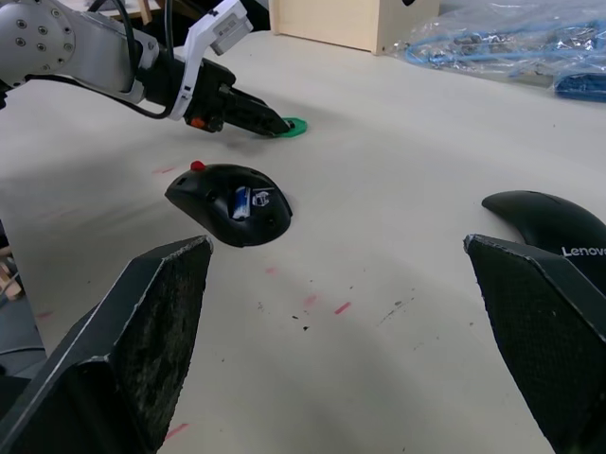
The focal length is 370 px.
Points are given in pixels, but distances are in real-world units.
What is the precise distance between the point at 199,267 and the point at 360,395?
10.9 cm

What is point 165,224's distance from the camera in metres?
0.281

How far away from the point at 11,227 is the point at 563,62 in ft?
2.095

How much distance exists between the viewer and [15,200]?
31.9 cm

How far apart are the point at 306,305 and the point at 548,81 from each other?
0.476 metres

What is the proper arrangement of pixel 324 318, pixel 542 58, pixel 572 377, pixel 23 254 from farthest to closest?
pixel 542 58, pixel 23 254, pixel 324 318, pixel 572 377

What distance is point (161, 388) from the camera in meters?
0.068

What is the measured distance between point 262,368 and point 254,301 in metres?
0.044

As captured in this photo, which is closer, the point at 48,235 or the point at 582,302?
the point at 582,302

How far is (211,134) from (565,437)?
39.8cm

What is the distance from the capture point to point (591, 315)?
0.060 meters

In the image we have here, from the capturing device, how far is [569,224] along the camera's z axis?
225 millimetres

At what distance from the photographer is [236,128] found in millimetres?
421

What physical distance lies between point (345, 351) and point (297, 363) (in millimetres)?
24

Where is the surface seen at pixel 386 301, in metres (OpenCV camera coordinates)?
(0.046, 0.045, 0.207)

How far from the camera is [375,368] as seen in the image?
17.3 cm

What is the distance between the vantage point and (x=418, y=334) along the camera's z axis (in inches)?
7.37

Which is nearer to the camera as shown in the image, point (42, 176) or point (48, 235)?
point (48, 235)

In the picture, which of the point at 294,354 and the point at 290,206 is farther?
the point at 290,206

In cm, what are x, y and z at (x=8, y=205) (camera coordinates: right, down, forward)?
(-25.4, -1.2, 31.4)

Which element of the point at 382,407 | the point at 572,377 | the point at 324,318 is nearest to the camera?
the point at 572,377

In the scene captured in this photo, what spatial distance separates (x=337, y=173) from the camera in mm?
327

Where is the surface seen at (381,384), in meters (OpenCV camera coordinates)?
(0.035, 0.074, 0.166)
